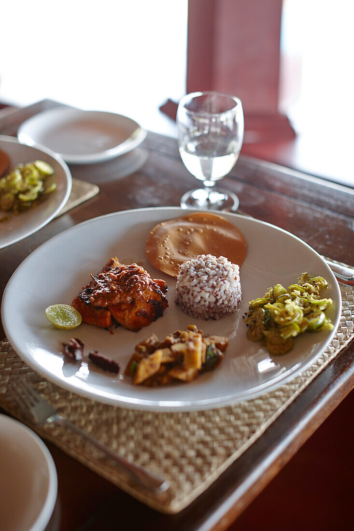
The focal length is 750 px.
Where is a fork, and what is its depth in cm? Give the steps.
Location: (51, 416)
Edges: (8, 386), (166, 489)
Apparent size = √((166 − 8)² + (489 − 386)²) = 189 px
Actual size ≈ 16.4 cm
Depth = focal length × actual size ÷ apparent size = 750 × 16.4 ÷ 189 = 65.1 cm
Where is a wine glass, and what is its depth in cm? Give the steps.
Location: (210, 146)
Edges: (210, 91), (210, 208)
Apparent size = 208 − 91 = 117 px
Actual size ≈ 14.1 cm
Depth = focal length × actual size ÷ apparent size = 750 × 14.1 ÷ 117 = 90.4 cm
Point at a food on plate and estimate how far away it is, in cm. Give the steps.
Location: (176, 357)
Edges: (125, 372), (228, 342)
Apparent size = √((228 − 125)² + (372 − 342)²) = 107 px
Actual size ≈ 9.5 cm
Depth = focal length × actual size ÷ apparent size = 750 × 9.5 ÷ 107 = 66.6 cm
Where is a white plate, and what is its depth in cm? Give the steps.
Location: (82, 133)
Edges: (19, 129), (144, 138)
Apparent size = √((144 − 19)² + (138 − 129)²) = 125 px
Actual size ≈ 18.2 cm
Depth = focal length × actual size ÷ apparent size = 750 × 18.2 ÷ 125 = 109.2 cm
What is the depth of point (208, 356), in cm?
67.3
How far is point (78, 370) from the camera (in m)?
0.678
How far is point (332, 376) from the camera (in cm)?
69.4
